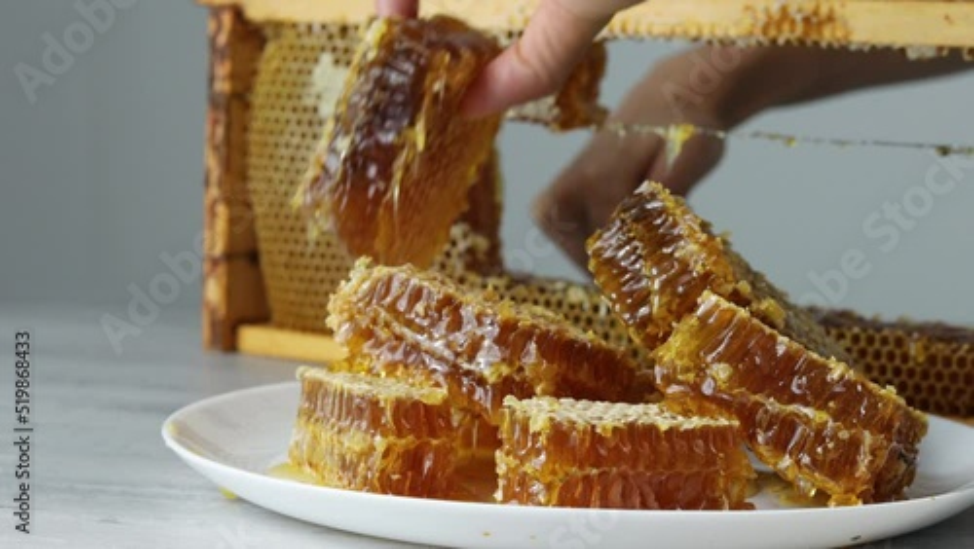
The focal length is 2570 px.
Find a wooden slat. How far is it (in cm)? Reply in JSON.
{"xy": [230, 183], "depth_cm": 102.3}
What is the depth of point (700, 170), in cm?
93.0
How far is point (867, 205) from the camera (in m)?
0.92
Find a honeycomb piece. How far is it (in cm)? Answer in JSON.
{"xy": [472, 339], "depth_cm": 76.7}
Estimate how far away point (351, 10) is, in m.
0.98
